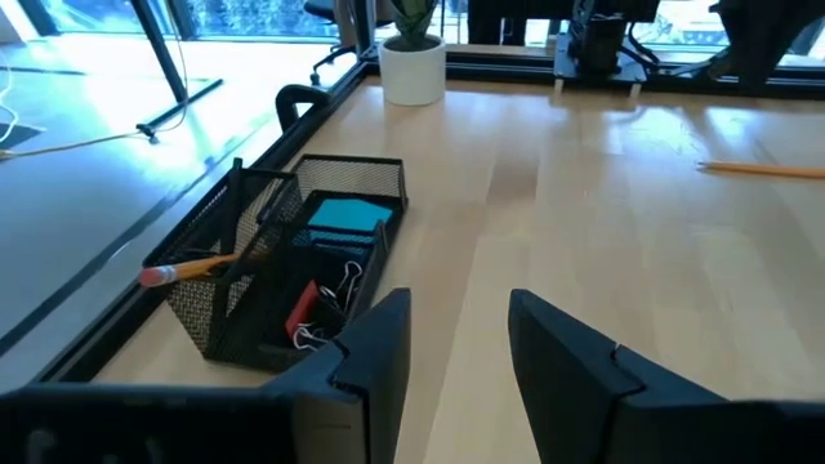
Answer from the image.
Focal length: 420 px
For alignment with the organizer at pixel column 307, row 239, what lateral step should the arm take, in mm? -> 99 millimetres left
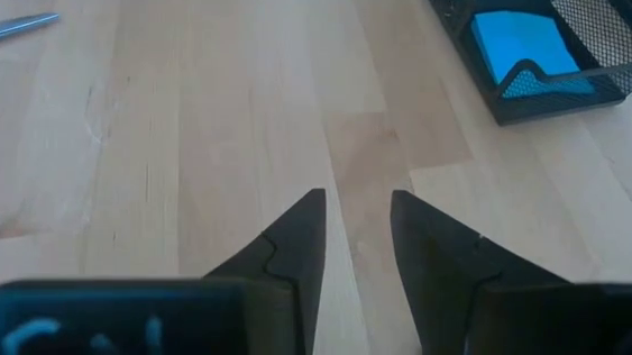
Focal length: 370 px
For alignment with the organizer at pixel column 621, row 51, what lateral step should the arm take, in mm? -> 204 millimetres right
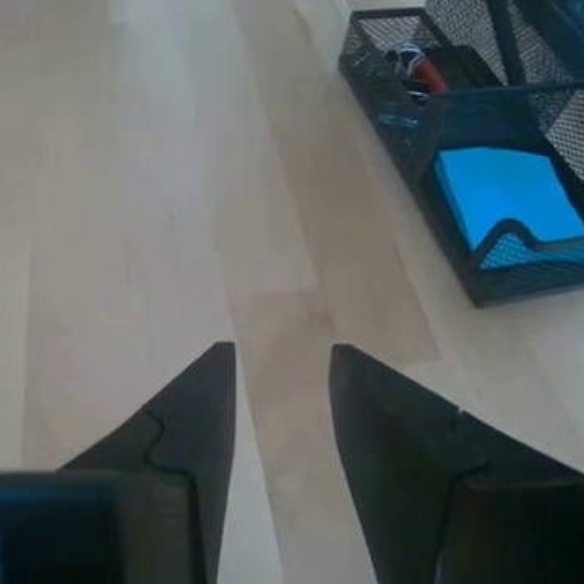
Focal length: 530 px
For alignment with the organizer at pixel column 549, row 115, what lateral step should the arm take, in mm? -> 171 millimetres right
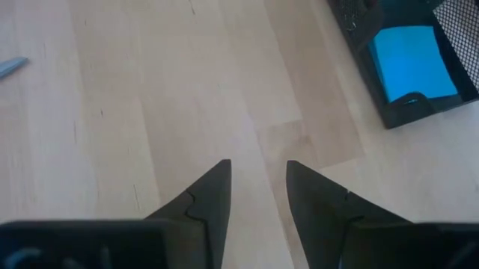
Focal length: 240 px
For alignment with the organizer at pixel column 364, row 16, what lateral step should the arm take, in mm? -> 102 millimetres right
